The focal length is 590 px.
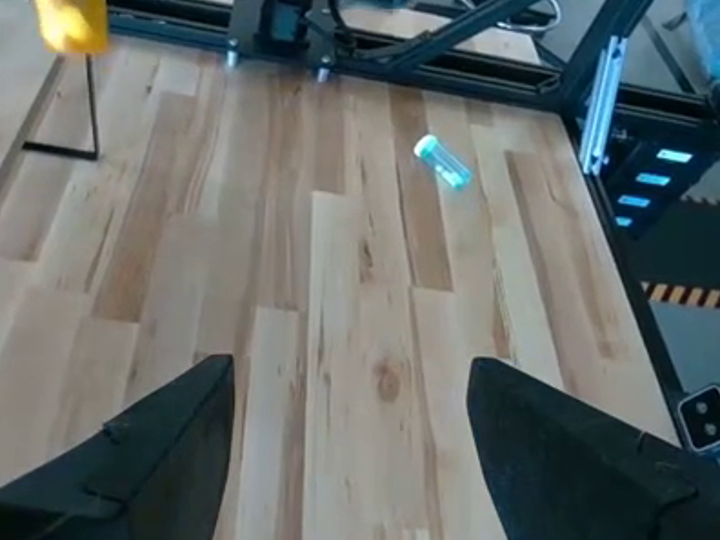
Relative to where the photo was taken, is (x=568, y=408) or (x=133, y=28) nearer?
(x=568, y=408)

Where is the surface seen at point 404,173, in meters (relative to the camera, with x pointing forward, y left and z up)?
(0.625, -0.045, 0.100)

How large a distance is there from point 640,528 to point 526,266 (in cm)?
54.1

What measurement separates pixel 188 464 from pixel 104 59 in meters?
0.65

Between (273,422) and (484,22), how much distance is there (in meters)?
0.49

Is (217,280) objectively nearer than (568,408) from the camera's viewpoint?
No

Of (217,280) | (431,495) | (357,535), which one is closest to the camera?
(357,535)

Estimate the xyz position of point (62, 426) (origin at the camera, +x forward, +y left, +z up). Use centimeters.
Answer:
(38.0, 20.2, -10.6)

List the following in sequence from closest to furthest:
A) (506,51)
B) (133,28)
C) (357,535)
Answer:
(357,535) → (133,28) → (506,51)

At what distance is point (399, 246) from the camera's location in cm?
56.0

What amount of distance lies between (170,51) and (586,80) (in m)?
0.49

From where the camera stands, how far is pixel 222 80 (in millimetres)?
644

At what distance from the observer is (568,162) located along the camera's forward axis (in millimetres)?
711

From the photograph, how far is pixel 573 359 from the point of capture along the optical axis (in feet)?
1.75

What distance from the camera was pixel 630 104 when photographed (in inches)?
31.09

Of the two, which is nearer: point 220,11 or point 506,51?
point 220,11

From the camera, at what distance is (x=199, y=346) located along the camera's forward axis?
44.3cm

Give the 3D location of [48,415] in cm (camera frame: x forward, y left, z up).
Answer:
(38.1, 21.3, -9.9)

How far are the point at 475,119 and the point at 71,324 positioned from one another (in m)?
0.51

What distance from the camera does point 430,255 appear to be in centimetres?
56.3

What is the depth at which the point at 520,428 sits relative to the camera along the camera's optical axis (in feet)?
0.29

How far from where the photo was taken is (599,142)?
71.1cm

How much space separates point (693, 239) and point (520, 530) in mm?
2225
